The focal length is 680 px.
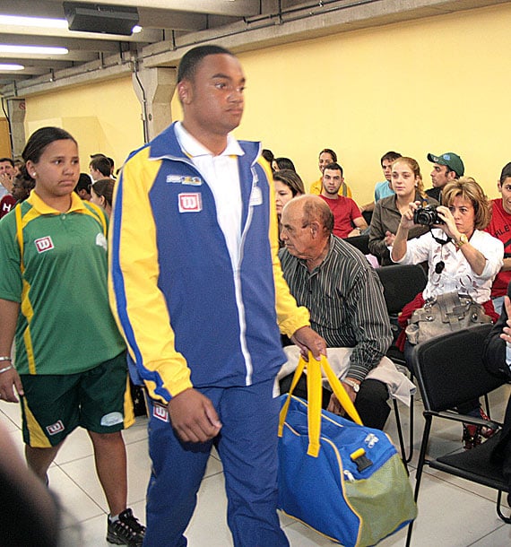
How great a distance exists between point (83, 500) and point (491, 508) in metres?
1.68

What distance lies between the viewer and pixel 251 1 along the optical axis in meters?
7.98

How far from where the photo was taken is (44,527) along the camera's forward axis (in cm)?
57

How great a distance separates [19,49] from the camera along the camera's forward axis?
1027cm

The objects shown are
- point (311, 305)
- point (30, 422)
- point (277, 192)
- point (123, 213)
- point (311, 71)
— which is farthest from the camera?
point (311, 71)

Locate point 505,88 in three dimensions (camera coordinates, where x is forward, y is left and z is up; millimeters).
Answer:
(6117, -2233, 1656)

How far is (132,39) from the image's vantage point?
973 centimetres

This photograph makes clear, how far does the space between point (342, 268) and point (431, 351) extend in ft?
1.73

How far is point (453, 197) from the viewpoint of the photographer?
11.1ft

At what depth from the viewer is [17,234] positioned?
228cm

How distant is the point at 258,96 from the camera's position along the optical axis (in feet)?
29.7

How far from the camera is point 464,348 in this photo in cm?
249

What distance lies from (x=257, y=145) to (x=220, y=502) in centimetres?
160

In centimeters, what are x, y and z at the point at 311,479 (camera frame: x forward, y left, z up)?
(202, -17, -61)

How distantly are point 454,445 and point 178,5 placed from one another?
6011 millimetres

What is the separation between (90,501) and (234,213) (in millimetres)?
1736

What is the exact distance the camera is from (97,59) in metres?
11.7

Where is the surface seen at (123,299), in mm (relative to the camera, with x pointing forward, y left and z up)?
(1650, 319, -62)

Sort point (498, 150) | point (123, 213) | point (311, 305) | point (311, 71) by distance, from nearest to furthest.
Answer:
point (123, 213)
point (311, 305)
point (498, 150)
point (311, 71)

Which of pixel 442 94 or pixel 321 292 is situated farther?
pixel 442 94

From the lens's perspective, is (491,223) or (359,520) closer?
(359,520)

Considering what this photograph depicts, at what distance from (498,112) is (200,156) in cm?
519

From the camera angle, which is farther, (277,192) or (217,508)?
(277,192)
